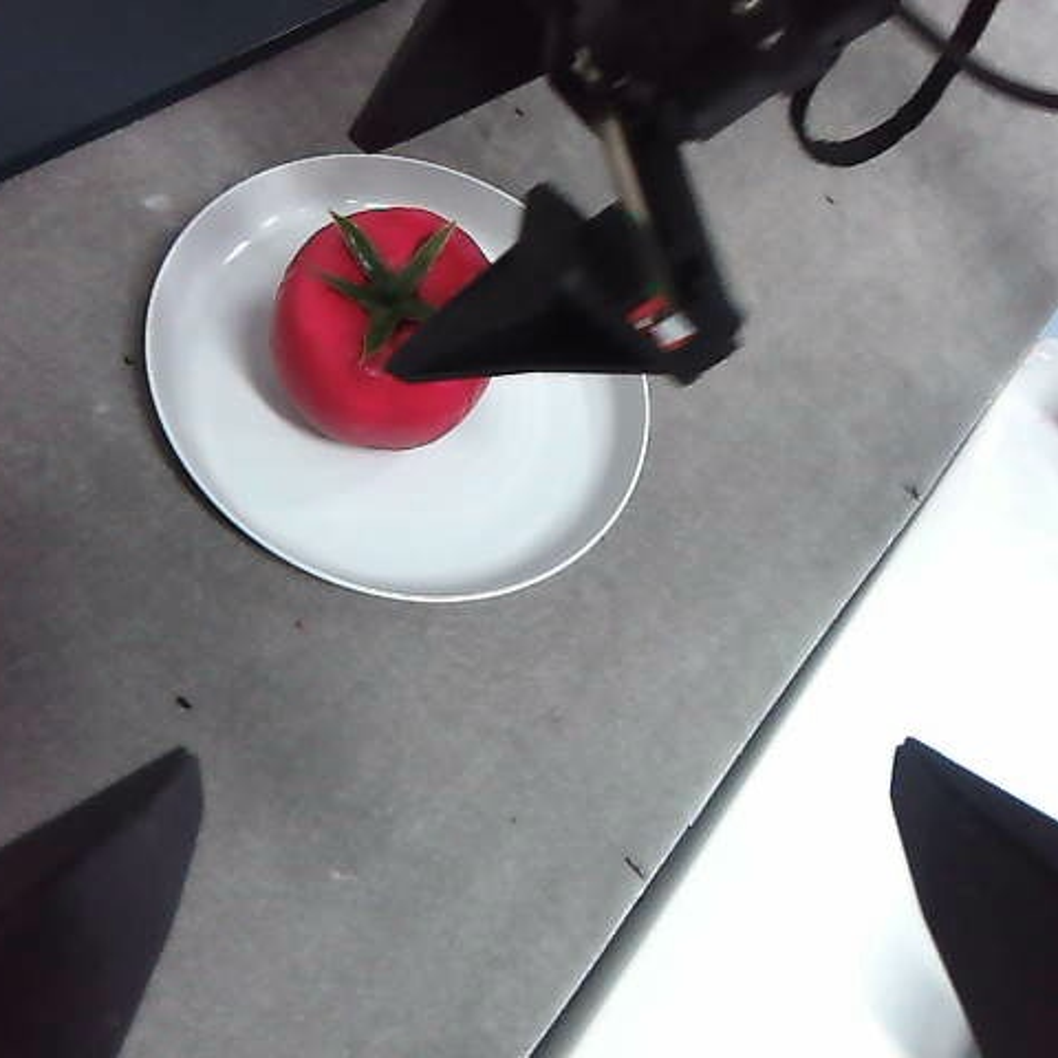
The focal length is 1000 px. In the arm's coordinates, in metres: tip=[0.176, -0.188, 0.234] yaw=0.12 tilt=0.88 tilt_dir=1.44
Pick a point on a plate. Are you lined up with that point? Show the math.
Plate: pixel (470, 519)
Spot straight below the gripper: (349, 946)
Gap right in the image: about 0.030 m
Gap up in the image: about 0.146 m
Image right, in the arm's axes = (cos(yaw), sin(yaw)) = (cos(0.12), sin(0.12)) = (0.993, 0.120)
Image up, in the arm's axes = (-sin(yaw), cos(yaw)) = (-0.120, 0.993)
Move = gap right * image right + gap up * image up = 0.030 * (0.993, 0.120) + 0.146 * (-0.120, 0.993) = (0.012, 0.149) m
New position = tip + move = (0.176, -0.188) + (0.012, 0.149) = (0.188, -0.039) m
Length of the move = sqrt(0.012^2 + 0.149^2) = 0.149 m
Lined up (within 0.02 m)? 0.149 >= 0.02, so no
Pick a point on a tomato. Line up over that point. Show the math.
Tomato: pixel (382, 331)
Spot straight below the gripper: (349, 946)
Gap right in the image: about -0.013 m, ignoring height (the point only appears right of the landing spot because of the viewpoint)
Gap up in the image: about 0.183 m
Image right, in the arm's axes = (cos(yaw), sin(yaw)) = (cos(0.12), sin(0.12)) = (0.993, 0.120)
Image up, in the arm's axes = (-sin(yaw), cos(yaw)) = (-0.120, 0.993)
Move = gap right * image right + gap up * image up = -0.013 * (0.993, 0.120) + 0.183 * (-0.120, 0.993) = (-0.035, 0.180) m
New position = tip + move = (0.176, -0.188) + (-0.035, 0.180) = (0.141, -0.008) m
Length of the move = sqrt((-0.035)^2 + 0.180^2) = 0.183 m
Already lined up (within 0.02 m)? 0.183 >= 0.02, so no
